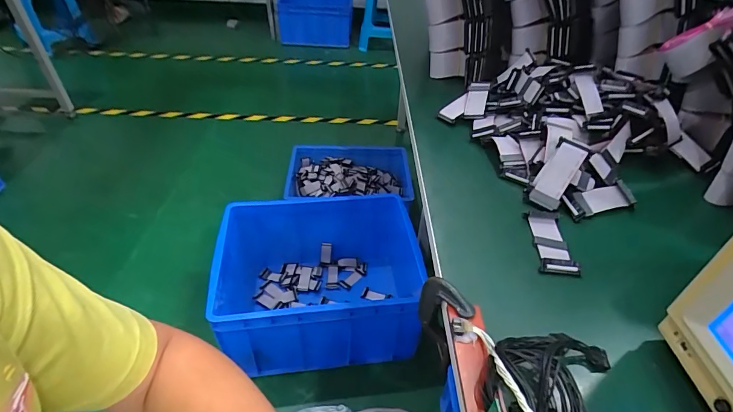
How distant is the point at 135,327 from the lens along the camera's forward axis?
1.131ft

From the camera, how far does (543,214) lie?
0.50 meters

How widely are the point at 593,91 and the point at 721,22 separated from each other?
16.3 cm

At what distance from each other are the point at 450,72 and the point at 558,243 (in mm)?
490

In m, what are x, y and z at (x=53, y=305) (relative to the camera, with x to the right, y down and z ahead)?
(-0.219, 0.070, 0.277)

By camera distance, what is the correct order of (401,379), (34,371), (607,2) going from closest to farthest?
(34,371) < (607,2) < (401,379)

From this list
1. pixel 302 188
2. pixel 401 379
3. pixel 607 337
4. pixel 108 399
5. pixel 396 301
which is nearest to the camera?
pixel 108 399

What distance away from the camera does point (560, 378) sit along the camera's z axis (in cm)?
31.1

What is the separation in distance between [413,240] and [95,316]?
3.460 feet

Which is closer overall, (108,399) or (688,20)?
(108,399)

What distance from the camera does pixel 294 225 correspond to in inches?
53.29

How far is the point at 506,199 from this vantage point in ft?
1.75

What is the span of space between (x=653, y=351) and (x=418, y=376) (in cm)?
84.2

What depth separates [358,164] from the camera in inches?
69.41

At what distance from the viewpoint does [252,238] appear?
1.32m

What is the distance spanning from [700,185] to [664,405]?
0.37m

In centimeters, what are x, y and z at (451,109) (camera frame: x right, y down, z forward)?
(14.7, -16.7, 68.5)

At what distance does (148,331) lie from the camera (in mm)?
361

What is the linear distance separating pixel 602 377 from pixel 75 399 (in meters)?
0.43

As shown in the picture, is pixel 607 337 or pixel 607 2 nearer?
pixel 607 337

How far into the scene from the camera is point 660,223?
0.51 m

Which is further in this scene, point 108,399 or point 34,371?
point 108,399

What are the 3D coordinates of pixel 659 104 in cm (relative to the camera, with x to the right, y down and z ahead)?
(40.4, -13.9, 54.6)
